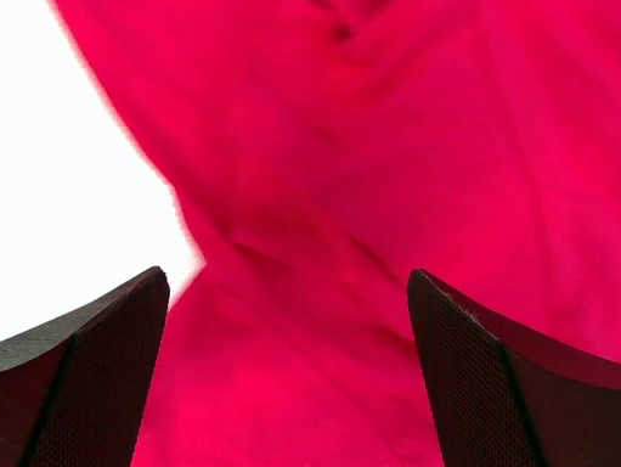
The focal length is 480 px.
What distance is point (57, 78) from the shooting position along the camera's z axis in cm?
21.8

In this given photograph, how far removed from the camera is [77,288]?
23.1 cm

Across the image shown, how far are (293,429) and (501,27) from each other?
23.3 cm

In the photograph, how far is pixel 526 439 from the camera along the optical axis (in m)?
0.078

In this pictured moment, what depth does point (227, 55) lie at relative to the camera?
225 mm

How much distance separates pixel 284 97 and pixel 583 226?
17.1 centimetres

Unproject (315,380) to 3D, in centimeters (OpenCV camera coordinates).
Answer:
(0.2, 7.7, 25.1)

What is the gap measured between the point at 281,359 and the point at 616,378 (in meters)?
0.190

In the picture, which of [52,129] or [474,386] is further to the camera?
[52,129]

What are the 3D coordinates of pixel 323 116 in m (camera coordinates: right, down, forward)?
(0.006, -0.057, 0.232)

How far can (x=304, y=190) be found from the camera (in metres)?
0.237

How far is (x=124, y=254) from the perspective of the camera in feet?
0.761

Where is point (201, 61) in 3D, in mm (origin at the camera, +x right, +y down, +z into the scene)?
(-52, -82, 223)

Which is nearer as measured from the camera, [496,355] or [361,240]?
[496,355]

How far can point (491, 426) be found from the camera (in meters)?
0.092

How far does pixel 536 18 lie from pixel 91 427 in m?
0.263

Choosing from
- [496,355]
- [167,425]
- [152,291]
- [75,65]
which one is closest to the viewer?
[496,355]

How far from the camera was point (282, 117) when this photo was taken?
0.758 ft

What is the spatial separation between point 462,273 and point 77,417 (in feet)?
0.677

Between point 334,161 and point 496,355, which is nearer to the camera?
point 496,355

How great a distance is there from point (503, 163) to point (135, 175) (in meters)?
0.185

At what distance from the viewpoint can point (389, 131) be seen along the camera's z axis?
9.33 inches

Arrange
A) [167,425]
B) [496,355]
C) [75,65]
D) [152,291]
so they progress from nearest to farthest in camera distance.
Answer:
1. [496,355]
2. [152,291]
3. [75,65]
4. [167,425]
